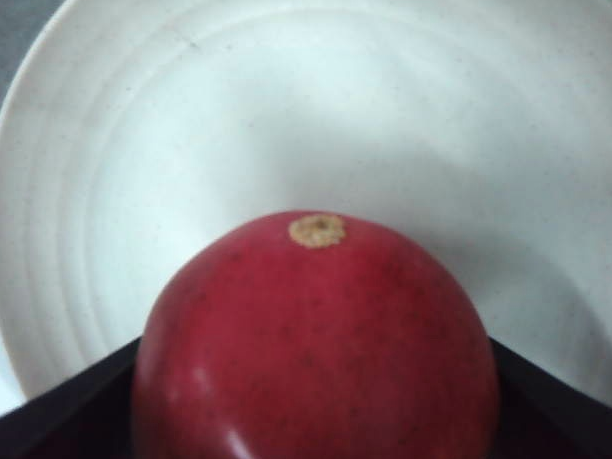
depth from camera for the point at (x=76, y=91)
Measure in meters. 0.125 m
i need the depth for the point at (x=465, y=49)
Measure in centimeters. 10.8 cm
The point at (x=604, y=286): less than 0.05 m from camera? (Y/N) N
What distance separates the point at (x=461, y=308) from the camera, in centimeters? 8.1 cm
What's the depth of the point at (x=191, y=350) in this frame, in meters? 0.072 m
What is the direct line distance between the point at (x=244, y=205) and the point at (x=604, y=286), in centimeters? 9.8 cm
